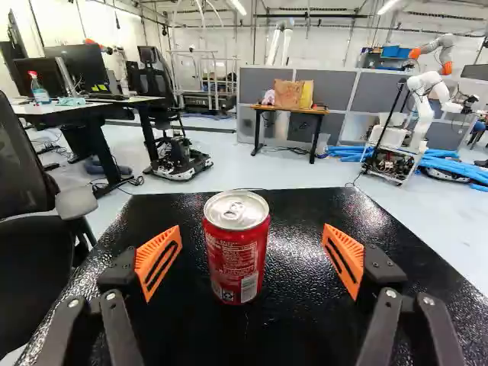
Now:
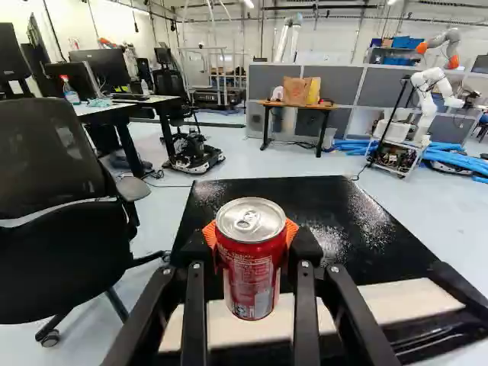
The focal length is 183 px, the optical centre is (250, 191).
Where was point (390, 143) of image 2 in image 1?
[385, 149]
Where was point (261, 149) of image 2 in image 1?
[252, 154]
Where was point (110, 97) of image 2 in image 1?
[86, 96]
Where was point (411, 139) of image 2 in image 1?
[407, 146]
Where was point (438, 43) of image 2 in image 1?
[431, 48]
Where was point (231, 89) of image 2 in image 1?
[222, 94]
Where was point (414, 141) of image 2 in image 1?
[411, 147]
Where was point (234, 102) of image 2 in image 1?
[225, 107]
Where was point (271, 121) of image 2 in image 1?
[263, 126]
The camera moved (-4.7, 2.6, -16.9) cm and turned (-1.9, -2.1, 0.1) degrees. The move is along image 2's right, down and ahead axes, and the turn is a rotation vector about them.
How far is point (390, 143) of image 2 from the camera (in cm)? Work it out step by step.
Match in image 1: (385, 149)
Lens distortion: small
Corrected for the turn = (385, 149) rotated by (1.9, 2.1, -0.1) degrees = (397, 141)
Parallax in x = 397 - 390 = 7 px, too small to triangulate
Estimated depth ≈ 230.8 cm
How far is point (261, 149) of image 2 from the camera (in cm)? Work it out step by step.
Match in image 1: (252, 154)
Lens distortion: small
Corrected for the turn = (252, 154) rotated by (1.9, 2.1, -0.1) degrees = (259, 148)
Parallax in x = 259 - 261 = -2 px, too small to triangulate
Estimated depth ≈ 297.0 cm
